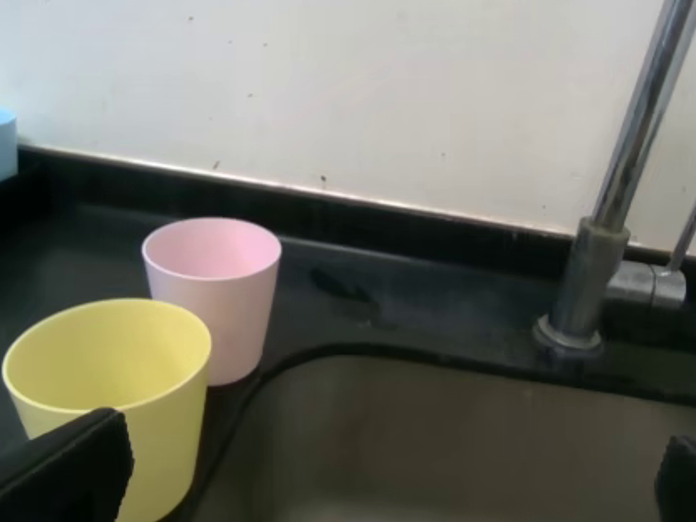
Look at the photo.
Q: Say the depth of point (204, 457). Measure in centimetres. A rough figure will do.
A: 29 cm.
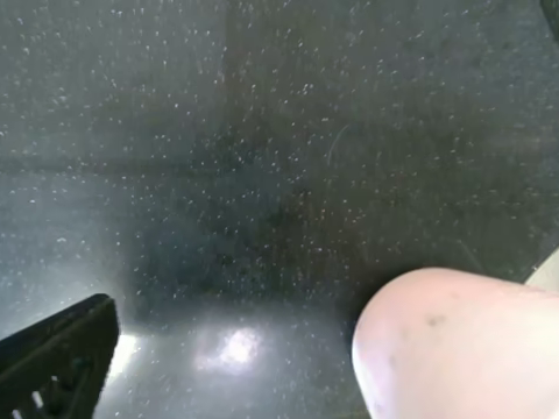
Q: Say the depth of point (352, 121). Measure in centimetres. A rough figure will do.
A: 13 cm.
